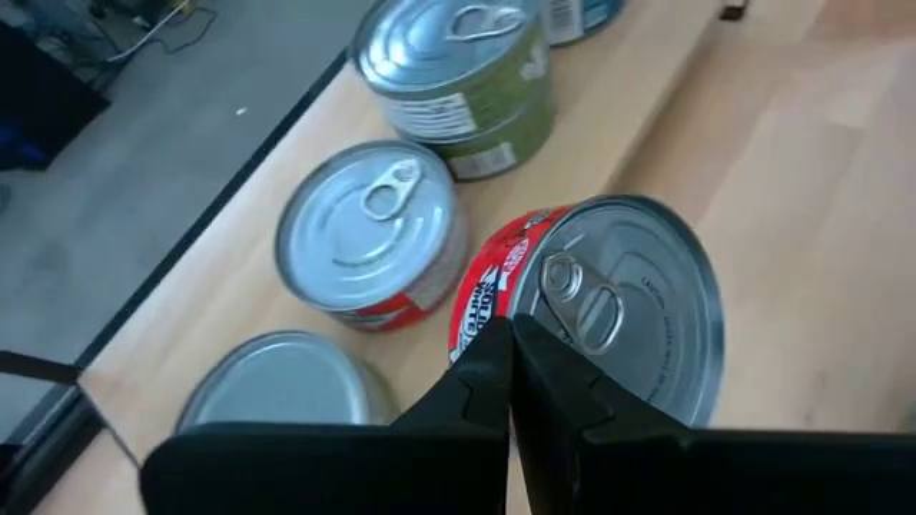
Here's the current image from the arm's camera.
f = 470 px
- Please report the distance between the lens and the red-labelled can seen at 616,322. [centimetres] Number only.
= 13
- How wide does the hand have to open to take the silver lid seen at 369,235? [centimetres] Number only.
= 8
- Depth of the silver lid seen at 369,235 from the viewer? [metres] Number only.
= 0.20
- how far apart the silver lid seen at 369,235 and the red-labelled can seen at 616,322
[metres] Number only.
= 0.11
